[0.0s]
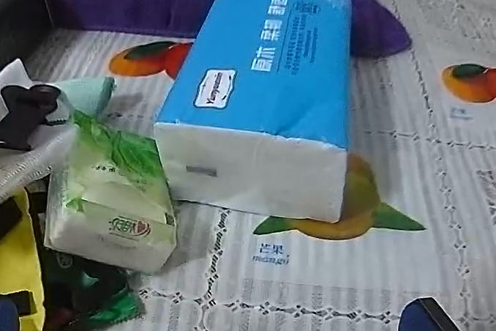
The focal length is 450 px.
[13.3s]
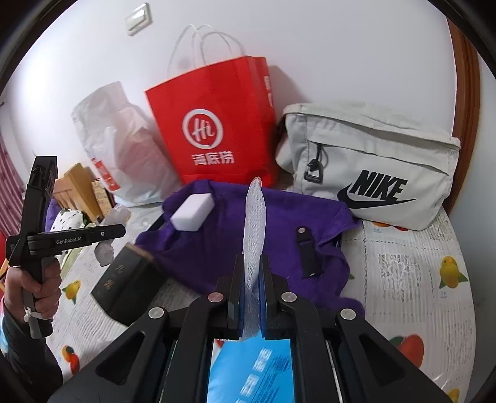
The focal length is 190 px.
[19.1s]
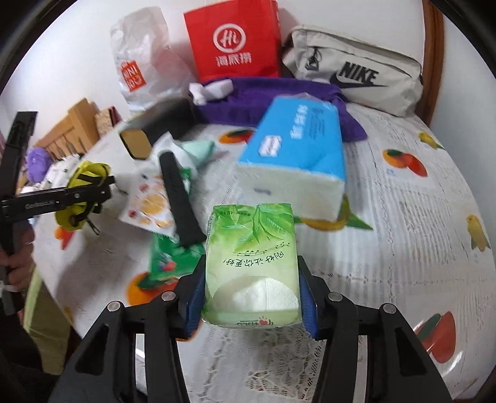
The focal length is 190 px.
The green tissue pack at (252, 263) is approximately 1.9 inches in width.
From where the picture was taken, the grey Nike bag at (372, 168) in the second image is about 9.4 inches away.
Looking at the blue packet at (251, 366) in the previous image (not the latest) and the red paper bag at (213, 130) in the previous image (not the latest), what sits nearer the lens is the blue packet.
